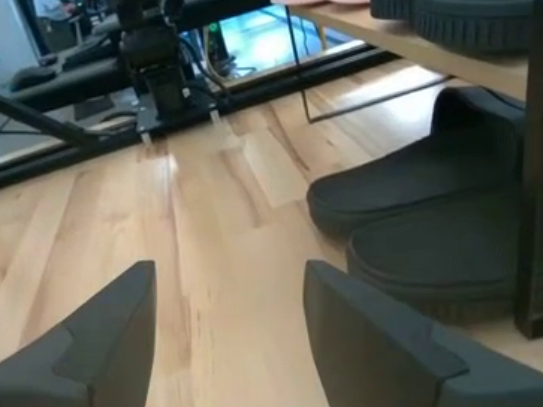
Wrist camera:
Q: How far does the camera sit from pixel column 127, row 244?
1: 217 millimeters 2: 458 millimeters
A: 2
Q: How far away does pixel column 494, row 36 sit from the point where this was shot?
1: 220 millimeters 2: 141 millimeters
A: 1
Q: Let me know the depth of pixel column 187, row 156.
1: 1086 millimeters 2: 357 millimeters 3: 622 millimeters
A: 3
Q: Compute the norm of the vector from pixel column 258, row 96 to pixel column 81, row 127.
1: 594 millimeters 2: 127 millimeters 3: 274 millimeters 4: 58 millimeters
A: 3
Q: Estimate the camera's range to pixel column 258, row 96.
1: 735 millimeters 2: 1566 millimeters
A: 1
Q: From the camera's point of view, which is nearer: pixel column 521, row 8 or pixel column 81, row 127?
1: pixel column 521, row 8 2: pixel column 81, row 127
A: 1
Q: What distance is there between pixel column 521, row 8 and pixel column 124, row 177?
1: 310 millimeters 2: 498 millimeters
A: 2
